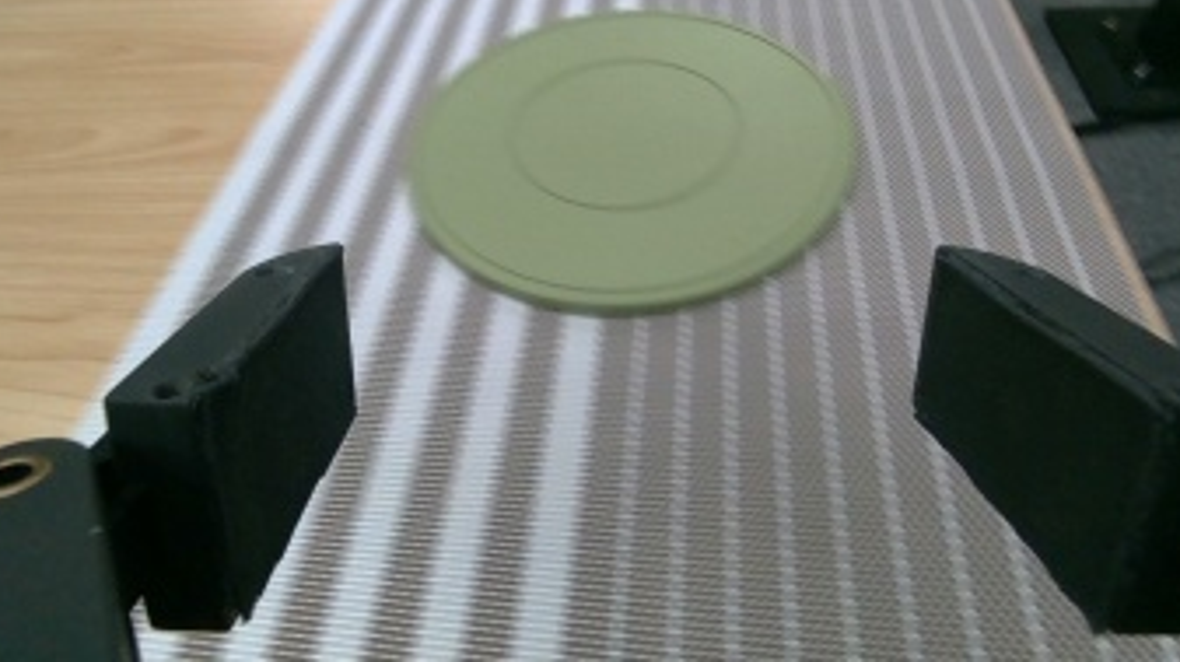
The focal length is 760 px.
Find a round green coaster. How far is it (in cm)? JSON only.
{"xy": [632, 159], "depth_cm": 26.9}
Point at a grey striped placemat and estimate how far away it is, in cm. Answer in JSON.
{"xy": [660, 485], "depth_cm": 19.3}
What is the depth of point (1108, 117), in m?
1.189
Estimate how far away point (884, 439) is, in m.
0.195
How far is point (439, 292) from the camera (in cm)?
24.2
